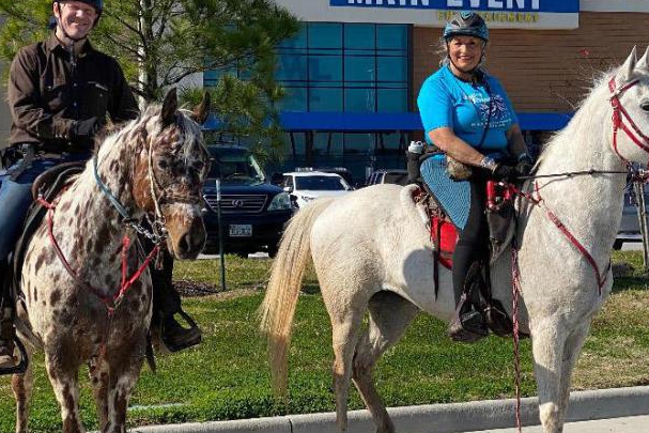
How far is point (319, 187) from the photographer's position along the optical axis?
31258 millimetres

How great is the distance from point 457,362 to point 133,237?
15.9 ft

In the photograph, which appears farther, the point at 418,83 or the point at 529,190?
the point at 418,83

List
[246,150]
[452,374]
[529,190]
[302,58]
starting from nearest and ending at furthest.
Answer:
1. [529,190]
2. [452,374]
3. [246,150]
4. [302,58]

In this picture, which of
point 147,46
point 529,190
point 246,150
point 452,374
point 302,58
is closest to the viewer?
point 529,190

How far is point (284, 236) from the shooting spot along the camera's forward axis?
7.66 m

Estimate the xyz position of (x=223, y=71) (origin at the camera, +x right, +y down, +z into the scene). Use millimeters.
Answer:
(-1481, -2143, 16499)

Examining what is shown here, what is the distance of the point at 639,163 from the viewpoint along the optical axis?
6.13m

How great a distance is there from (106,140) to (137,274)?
2.21 ft

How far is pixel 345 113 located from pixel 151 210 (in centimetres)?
4715

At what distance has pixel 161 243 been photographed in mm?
5347

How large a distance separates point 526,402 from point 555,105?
1924 inches

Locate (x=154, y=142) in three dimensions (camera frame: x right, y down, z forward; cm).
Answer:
(-77, -34, 511)

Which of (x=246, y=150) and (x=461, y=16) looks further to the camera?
(x=246, y=150)

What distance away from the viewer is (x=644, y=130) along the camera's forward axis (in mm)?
5994

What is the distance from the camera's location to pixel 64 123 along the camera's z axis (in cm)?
583

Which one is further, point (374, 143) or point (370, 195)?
point (374, 143)

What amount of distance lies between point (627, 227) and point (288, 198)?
24.1ft

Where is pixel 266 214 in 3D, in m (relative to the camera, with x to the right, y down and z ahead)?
(-1.04, -0.04, 20.13)

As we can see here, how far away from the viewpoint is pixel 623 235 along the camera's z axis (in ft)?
80.8

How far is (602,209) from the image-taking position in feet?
20.3

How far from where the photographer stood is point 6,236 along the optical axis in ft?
19.6

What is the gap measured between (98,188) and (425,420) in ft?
11.2
